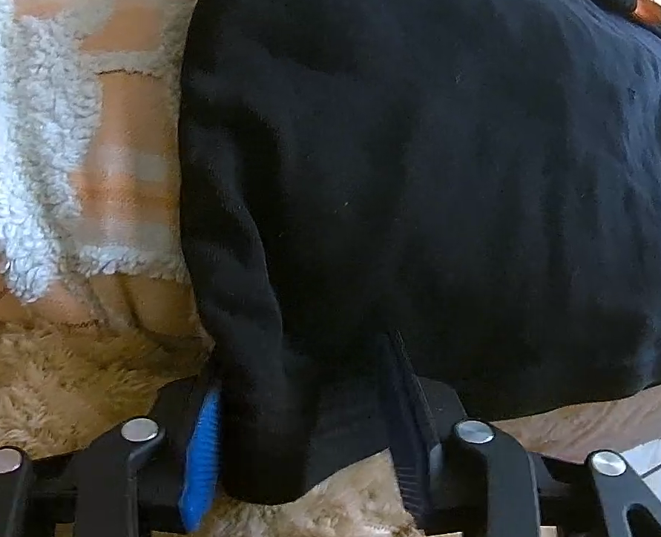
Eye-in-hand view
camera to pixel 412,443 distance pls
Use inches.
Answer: ~3.1 in
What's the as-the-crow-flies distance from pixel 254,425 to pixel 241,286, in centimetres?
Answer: ~3.2 cm
